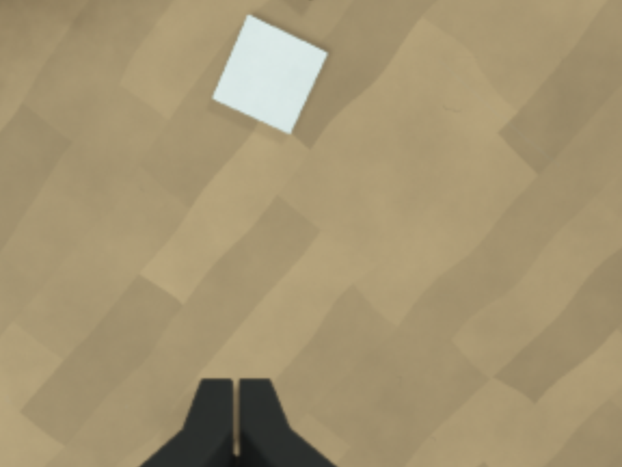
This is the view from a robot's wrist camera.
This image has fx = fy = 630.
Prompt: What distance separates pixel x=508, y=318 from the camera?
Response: The range from the camera to pixel x=508, y=318 is 42 cm.

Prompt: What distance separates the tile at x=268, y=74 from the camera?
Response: The range from the camera to the tile at x=268, y=74 is 36 cm.

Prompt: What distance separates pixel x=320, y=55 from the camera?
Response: The range from the camera to pixel x=320, y=55 is 36 cm.

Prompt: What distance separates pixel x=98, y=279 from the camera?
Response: The range from the camera to pixel x=98, y=279 is 37 cm.

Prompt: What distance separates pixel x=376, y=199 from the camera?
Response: The range from the camera to pixel x=376, y=199 is 39 cm.

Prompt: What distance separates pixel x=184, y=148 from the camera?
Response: The range from the camera to pixel x=184, y=148 is 36 cm.

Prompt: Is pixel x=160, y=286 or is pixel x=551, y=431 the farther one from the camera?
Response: Between pixel x=160, y=286 and pixel x=551, y=431, the object deeper in the scene is pixel x=551, y=431.

